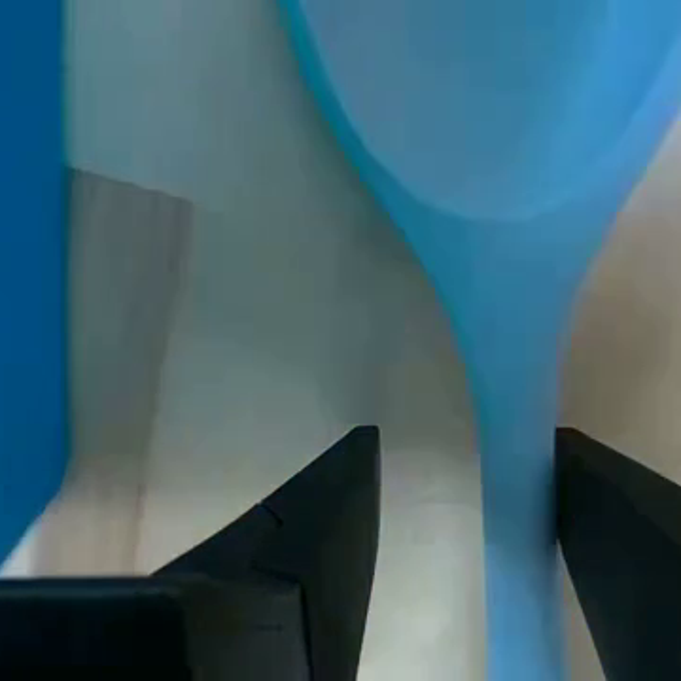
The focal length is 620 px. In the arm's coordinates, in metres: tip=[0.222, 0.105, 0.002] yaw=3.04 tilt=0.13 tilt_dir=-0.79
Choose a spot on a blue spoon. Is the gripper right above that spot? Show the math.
Blue spoon: pixel (504, 101)
Spot straight below the gripper: (467, 447)
Gap right in the image ≈ 0.004 m
Gap up in the image ≈ 0.058 m
Image right, in the arm's axes = (cos(yaw), sin(yaw)) = (cos(3.04), sin(3.04)) = (-0.995, 0.101)
Image up, in the arm's axes = (-sin(yaw), cos(yaw)) = (-0.101, -0.995)
Move = gap right * image right + gap up * image up = 0.004 * (-0.995, 0.101) + 0.058 * (-0.101, -0.995) = (-0.010, -0.057) m
New position = tip + move = (0.222, 0.105) + (-0.010, -0.057) = (0.212, 0.048) m
Distance to move = sqrt((-0.010)^2 + (-0.057)^2) = 0.058 m
Lined up (within 0.02 m)? 0.058 >= 0.02, so no
